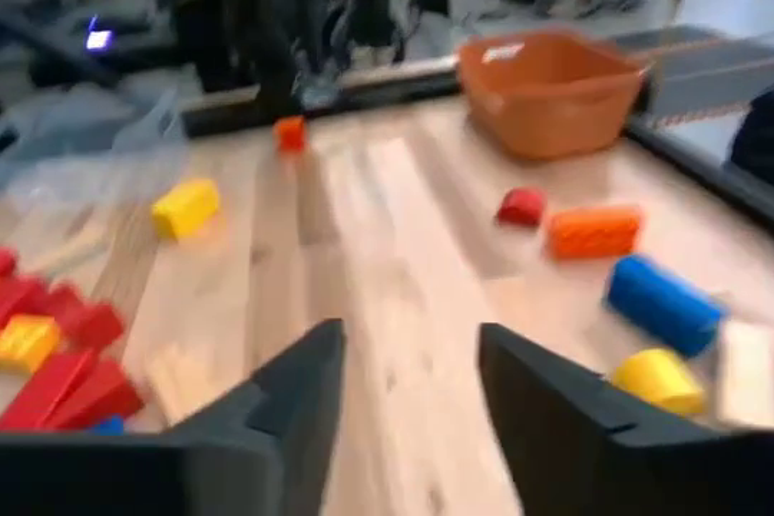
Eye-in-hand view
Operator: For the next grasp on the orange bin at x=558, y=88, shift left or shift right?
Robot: My answer: right.
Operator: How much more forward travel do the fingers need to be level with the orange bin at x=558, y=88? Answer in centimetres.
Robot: 35.7 cm ahead.
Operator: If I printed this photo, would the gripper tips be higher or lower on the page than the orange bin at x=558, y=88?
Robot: The gripper tips are lower in the photo.
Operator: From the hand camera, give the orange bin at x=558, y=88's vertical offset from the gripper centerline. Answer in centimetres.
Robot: About 5.5 cm up.
